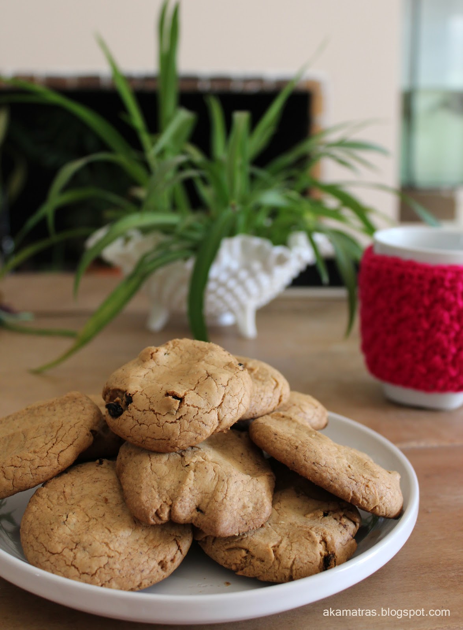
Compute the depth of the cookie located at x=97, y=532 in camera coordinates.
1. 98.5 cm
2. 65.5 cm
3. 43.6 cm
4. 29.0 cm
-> 3.
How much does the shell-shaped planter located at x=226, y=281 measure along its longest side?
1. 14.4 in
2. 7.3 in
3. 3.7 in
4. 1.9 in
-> 2.
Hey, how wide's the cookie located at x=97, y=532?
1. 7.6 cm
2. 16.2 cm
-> 1.
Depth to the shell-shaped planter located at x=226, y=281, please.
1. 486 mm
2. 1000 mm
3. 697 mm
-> 3.
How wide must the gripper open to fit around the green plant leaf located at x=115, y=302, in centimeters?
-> 1.3 cm
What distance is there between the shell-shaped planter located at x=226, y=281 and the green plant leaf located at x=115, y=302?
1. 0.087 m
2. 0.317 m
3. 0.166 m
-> 1.
